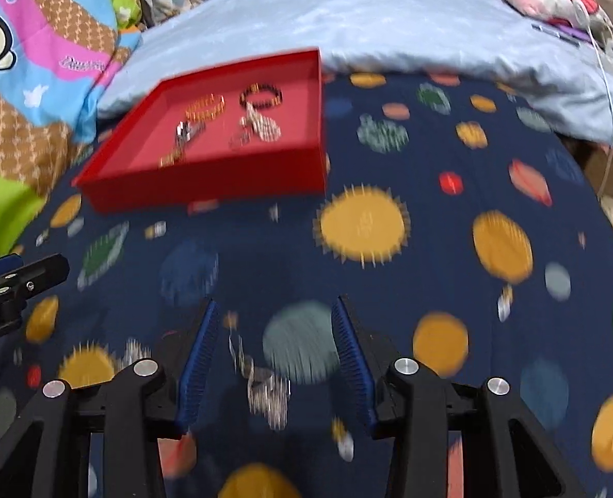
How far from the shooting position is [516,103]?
0.323 metres

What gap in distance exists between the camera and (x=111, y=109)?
42.6cm

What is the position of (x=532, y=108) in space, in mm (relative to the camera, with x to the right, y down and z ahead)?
(310, -178, 318)

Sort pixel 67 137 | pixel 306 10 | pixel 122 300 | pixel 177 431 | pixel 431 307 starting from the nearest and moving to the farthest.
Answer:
pixel 177 431 < pixel 431 307 < pixel 122 300 < pixel 67 137 < pixel 306 10

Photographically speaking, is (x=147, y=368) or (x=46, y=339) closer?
(x=147, y=368)

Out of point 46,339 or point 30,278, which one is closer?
point 30,278

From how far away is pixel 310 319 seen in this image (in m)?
0.192

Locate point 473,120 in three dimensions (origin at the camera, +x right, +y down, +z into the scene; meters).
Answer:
(0.191, -0.138, 0.302)

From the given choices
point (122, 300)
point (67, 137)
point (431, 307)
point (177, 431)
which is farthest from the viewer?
point (67, 137)

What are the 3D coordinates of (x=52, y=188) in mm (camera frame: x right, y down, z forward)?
(-380, -86, 363)

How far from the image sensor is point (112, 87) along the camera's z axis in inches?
17.89

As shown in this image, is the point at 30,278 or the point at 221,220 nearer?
the point at 30,278

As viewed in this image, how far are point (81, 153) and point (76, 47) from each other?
32.6cm

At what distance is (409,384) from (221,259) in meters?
0.181

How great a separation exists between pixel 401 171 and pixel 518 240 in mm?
115

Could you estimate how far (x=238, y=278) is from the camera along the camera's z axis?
0.217m

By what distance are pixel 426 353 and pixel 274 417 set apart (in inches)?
3.60

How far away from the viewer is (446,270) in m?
0.198

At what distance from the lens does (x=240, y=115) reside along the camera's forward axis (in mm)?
364

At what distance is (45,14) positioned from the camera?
385 mm

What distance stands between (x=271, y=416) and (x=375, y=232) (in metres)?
0.141

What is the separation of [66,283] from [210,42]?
518mm

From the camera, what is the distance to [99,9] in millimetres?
509
